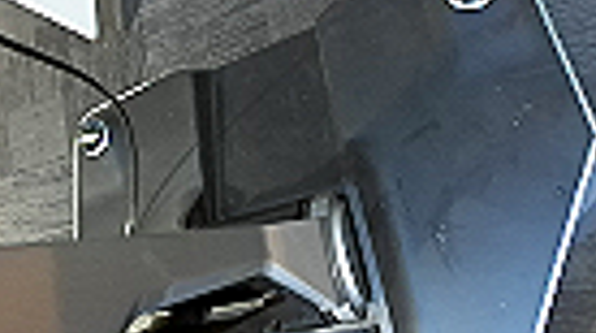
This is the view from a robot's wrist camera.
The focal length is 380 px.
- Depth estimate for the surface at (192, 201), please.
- 49.2 centimetres
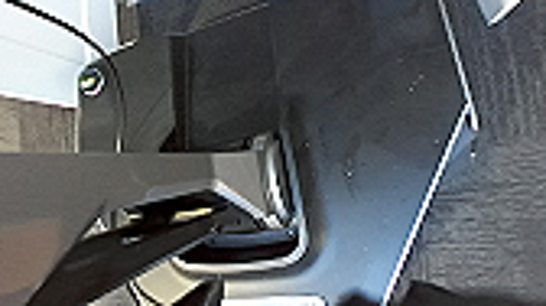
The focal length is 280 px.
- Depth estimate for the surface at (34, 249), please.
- 11.0 centimetres
